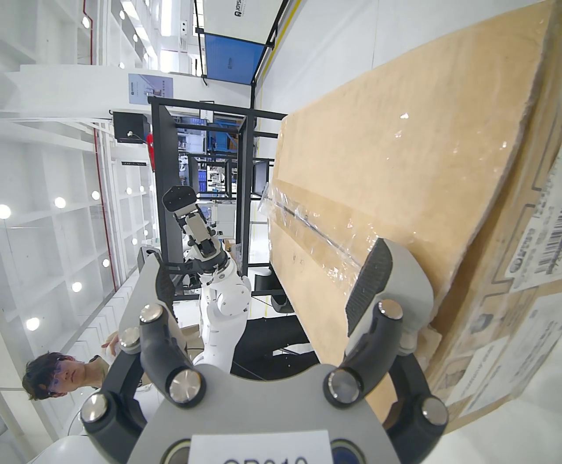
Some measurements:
sensor-to-box near (x=395, y=154) distance: 107 millimeters.
line length the box near (x=395, y=154) to the point at (x=247, y=288): 417 millimeters.
depth of the point at (x=246, y=368): 955 millimeters.
the point at (x=410, y=309)/the point at (x=58, y=250) farther from lens: The point at (x=58, y=250).
